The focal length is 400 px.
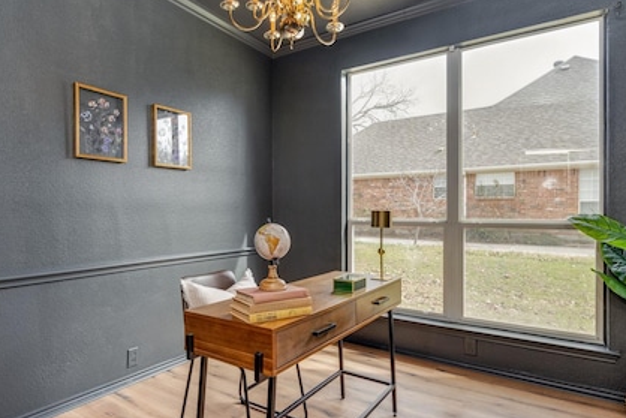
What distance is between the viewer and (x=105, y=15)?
256 centimetres

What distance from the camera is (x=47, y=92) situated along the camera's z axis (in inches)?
87.8

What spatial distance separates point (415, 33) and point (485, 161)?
1.22 meters

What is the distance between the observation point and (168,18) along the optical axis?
301 centimetres

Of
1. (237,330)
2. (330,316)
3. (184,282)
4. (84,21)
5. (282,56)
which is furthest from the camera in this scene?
(282,56)

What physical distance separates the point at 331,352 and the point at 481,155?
80.6 inches

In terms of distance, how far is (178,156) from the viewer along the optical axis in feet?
10.0

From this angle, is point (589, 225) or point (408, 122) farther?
point (408, 122)

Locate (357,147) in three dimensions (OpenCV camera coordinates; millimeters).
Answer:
(397, -578, 3792)

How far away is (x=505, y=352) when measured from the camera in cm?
301

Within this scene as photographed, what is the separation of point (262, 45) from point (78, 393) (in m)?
3.36

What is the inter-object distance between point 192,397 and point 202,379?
1.29 metres

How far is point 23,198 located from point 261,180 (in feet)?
7.23

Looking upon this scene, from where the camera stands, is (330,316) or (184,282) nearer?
(330,316)

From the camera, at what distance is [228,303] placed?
172 centimetres

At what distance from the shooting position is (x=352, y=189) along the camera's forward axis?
3.80m

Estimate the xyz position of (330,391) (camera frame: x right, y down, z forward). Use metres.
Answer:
(0.11, 1.24, 2.68)

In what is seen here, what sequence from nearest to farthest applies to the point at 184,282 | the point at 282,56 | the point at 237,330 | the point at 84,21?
the point at 237,330
the point at 184,282
the point at 84,21
the point at 282,56

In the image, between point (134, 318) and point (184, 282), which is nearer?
point (184, 282)

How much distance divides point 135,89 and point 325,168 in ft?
6.00

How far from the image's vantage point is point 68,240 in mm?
2325

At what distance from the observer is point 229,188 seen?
3.61 m

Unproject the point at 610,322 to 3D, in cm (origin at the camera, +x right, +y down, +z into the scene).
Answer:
(193, 75, 276)
